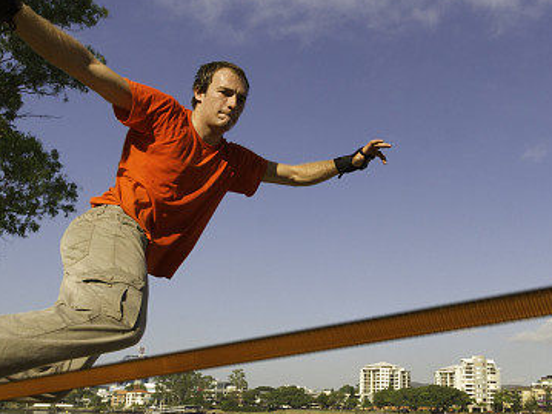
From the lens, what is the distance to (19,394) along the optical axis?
289cm

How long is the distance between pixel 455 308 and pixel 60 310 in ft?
5.14

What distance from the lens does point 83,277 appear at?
2506 mm

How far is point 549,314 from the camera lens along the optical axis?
5.12ft

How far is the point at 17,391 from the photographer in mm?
2786

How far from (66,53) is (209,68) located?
938 millimetres

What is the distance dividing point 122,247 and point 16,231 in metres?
14.6

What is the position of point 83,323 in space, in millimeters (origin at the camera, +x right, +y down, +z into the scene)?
(-715, 461, 2377)

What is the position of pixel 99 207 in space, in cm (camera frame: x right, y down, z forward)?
(-78, 1, 285)

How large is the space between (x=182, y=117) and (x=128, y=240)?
2.21ft

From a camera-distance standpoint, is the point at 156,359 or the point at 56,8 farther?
the point at 56,8

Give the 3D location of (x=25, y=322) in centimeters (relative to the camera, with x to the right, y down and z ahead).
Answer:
(-94, 46, 243)

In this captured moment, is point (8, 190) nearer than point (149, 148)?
No

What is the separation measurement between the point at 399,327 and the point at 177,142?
1.49 meters

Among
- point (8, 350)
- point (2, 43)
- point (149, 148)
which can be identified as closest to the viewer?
point (8, 350)

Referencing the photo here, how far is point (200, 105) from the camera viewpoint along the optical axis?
10.2ft

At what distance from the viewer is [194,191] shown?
2989 mm

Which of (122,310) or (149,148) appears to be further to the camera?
(149,148)

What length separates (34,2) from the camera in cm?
1504

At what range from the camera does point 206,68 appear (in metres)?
3.20

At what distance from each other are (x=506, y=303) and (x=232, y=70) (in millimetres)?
2008

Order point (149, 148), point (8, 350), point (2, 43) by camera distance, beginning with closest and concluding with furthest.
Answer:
point (8, 350) → point (149, 148) → point (2, 43)

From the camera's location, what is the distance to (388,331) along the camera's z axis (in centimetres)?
192
